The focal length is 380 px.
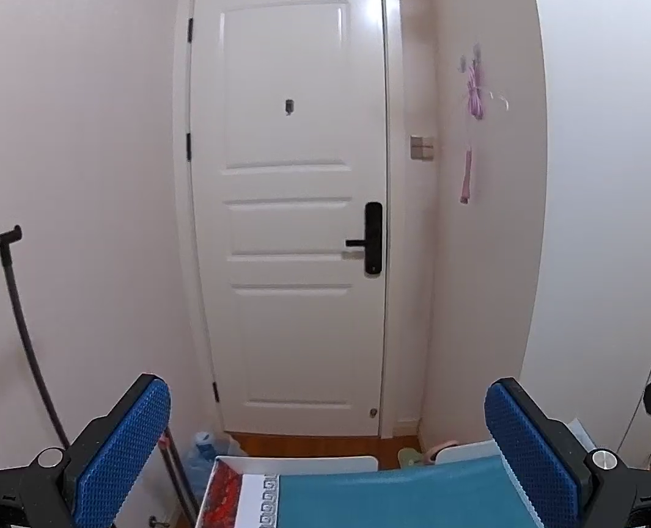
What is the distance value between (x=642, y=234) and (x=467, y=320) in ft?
1.540

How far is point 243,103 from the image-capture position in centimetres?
104.9

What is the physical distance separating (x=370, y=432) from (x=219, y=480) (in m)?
1.012

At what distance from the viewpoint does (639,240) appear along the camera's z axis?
53.0 centimetres

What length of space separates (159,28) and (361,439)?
1.616 metres

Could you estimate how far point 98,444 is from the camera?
2.74 inches

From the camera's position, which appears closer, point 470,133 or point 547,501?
point 547,501

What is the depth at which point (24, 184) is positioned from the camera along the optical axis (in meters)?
0.485

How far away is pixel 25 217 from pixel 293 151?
76.6 centimetres

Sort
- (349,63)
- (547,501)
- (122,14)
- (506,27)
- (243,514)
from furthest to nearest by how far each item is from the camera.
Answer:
(349,63) > (122,14) > (506,27) > (243,514) > (547,501)

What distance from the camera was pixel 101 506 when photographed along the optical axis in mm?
61

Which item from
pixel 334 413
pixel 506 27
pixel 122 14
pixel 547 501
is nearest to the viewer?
pixel 547 501

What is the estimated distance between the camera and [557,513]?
0.060 metres

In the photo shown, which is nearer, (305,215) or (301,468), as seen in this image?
(301,468)

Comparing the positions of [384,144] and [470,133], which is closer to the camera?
[470,133]

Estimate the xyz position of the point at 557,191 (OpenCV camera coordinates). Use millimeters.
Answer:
(368, -119, 512)

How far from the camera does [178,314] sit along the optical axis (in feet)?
3.737

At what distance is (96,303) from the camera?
72.3cm

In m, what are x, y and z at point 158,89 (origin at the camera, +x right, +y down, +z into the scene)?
(-0.485, -0.515, 0.943)

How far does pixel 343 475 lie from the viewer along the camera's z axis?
1.648 feet

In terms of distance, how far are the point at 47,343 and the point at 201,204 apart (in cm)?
67.6

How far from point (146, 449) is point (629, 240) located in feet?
2.494

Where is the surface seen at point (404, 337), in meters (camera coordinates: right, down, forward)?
(0.267, 0.249, 1.245)
